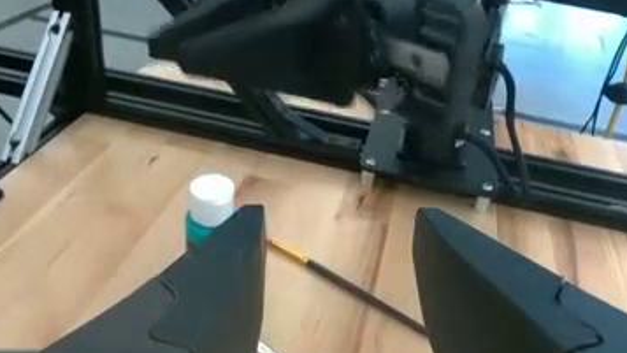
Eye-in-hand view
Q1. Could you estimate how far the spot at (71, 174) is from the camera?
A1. 505 mm

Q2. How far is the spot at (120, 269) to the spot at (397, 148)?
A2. 279 mm

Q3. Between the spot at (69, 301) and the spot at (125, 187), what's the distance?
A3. 136 mm

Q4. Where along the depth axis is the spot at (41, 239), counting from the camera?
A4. 431 mm

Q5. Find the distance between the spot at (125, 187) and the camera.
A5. 499 mm

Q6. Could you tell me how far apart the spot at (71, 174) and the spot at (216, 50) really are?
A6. 332 mm

